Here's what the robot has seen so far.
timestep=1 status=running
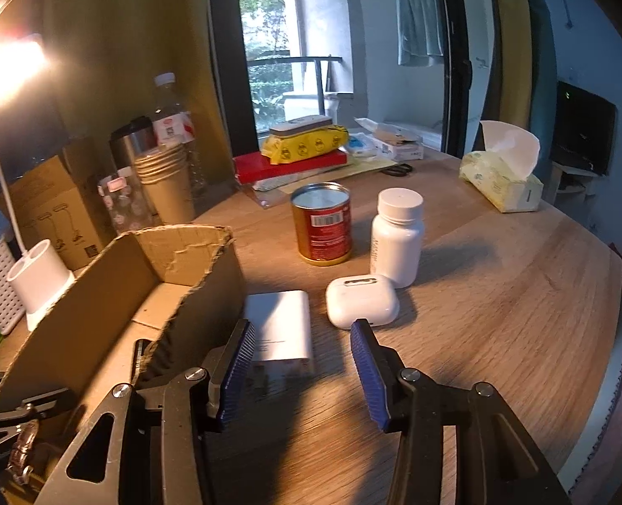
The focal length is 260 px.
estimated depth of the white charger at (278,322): 162 millimetres
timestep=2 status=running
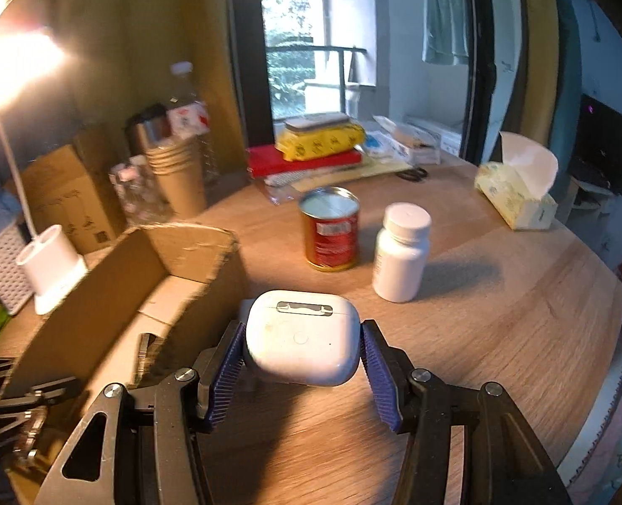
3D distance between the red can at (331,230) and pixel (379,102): 2209 millimetres
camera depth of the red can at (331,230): 218 millimetres
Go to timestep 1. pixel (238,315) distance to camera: 192 millimetres
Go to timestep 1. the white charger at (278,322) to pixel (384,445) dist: 104 millimetres
